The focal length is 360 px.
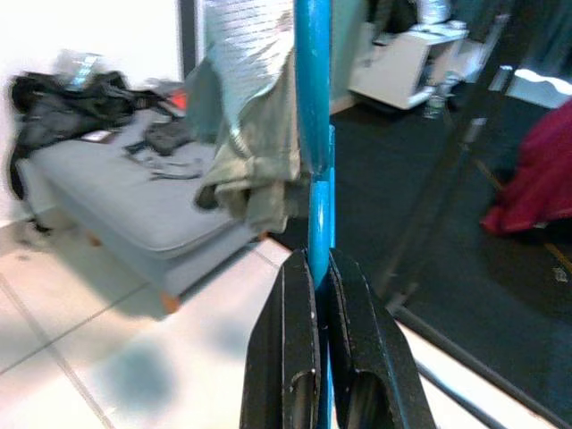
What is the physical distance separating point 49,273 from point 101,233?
0.296 metres

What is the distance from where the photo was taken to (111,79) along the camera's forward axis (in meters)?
0.890

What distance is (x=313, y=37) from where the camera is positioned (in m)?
0.073

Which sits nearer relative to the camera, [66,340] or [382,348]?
[382,348]

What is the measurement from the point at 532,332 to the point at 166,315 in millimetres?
956

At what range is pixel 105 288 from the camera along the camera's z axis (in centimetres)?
92.4

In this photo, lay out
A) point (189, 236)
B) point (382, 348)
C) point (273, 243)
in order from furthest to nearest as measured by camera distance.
point (273, 243)
point (189, 236)
point (382, 348)

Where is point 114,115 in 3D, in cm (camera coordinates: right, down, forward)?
(-42.0, -21.4, 86.2)

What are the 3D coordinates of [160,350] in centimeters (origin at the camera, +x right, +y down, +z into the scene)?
(-29.4, 33.9, 81.2)

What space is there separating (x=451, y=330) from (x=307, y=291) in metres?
0.989

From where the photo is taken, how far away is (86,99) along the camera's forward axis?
2.744ft

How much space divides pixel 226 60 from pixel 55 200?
0.857m

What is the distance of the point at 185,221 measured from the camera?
0.674m

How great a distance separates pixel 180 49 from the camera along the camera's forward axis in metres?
1.092

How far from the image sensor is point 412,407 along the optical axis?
0.061 meters

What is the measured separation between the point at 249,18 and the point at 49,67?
89.2 cm

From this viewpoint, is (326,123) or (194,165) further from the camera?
(194,165)

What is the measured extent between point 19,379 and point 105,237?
34.0 cm

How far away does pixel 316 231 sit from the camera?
0.095 metres

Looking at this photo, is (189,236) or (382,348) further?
(189,236)

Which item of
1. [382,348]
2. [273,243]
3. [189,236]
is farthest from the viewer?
[273,243]

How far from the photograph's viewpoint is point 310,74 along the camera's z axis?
0.077 metres

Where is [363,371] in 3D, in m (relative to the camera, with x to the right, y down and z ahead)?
(0.014, 0.030, 0.064)
